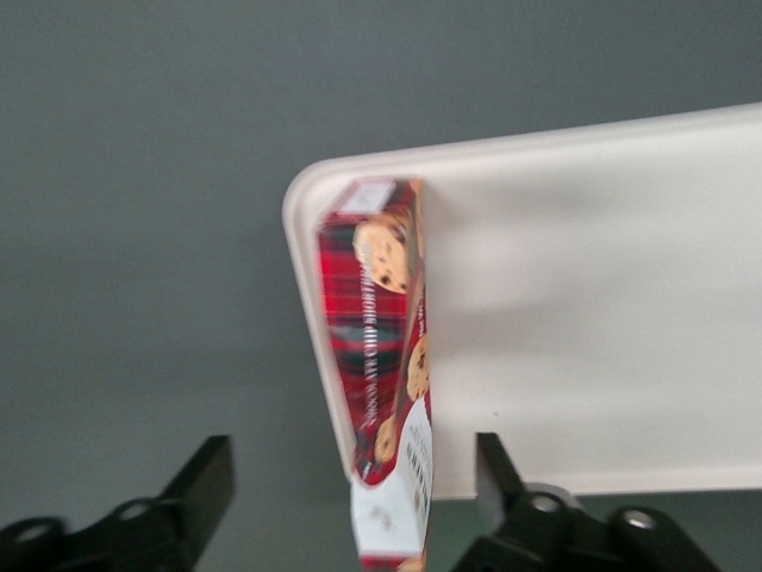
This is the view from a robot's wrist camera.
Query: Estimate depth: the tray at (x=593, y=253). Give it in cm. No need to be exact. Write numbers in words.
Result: Twenty-five centimetres
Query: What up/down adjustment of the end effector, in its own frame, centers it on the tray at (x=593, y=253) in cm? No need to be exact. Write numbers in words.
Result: Up by six centimetres
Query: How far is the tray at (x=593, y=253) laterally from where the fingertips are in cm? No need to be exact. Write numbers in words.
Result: Right by thirteen centimetres
